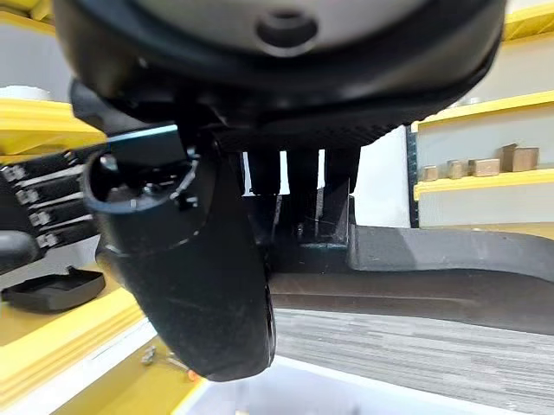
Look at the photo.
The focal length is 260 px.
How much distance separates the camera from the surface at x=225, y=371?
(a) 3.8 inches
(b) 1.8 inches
a
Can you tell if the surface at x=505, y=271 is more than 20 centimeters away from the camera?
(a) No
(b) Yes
a
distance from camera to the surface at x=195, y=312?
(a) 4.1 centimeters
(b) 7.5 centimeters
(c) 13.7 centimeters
b
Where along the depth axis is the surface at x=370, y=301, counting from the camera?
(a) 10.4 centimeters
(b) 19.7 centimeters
a
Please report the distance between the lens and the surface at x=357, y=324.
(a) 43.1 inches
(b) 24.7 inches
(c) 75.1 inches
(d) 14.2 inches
a
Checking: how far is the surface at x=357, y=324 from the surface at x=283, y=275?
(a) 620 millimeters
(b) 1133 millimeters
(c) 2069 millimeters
b
